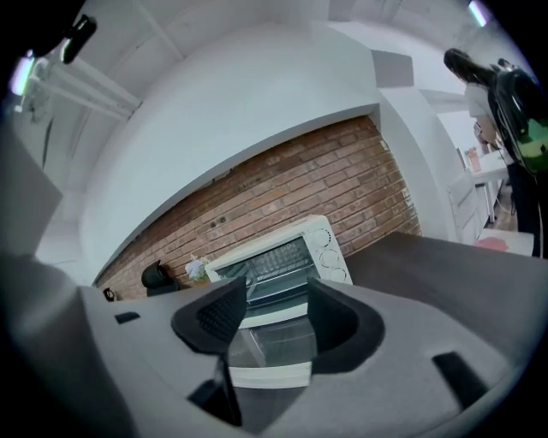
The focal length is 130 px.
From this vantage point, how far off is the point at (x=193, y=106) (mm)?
The depth is 586 mm.
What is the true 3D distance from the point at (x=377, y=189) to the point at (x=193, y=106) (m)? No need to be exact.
Best guess: 1.19 m.
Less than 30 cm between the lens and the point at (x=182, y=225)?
no
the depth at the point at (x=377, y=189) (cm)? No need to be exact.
It's about 58 cm away.
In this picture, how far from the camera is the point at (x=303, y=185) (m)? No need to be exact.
About 0.64 m from the camera.
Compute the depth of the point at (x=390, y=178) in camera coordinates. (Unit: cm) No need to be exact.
Somewhere near 56 cm.
